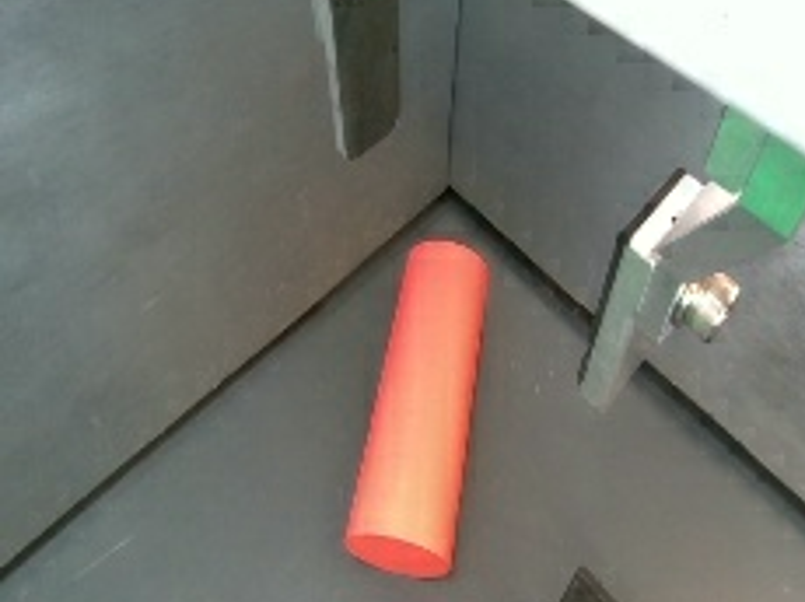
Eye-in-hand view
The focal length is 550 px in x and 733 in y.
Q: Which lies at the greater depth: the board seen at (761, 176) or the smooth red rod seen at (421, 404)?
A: The smooth red rod.
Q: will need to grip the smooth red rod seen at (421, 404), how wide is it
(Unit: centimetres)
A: 5.3 centimetres.
